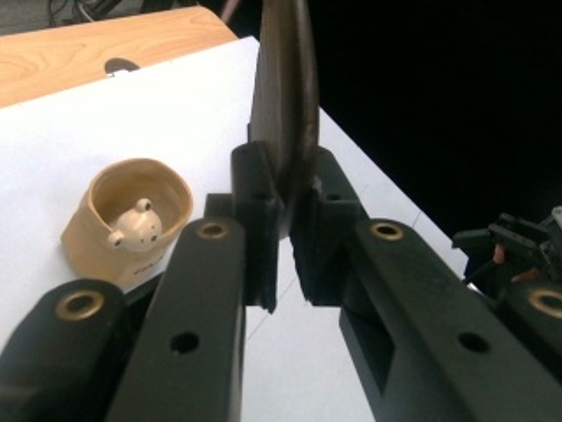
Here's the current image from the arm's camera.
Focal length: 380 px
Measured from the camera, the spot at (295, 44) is 81 millimetres away.
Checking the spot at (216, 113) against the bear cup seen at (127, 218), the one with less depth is the bear cup seen at (127, 218).
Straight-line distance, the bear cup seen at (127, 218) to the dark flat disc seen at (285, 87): 175 millimetres.
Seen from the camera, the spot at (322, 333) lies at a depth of 391 millimetres.
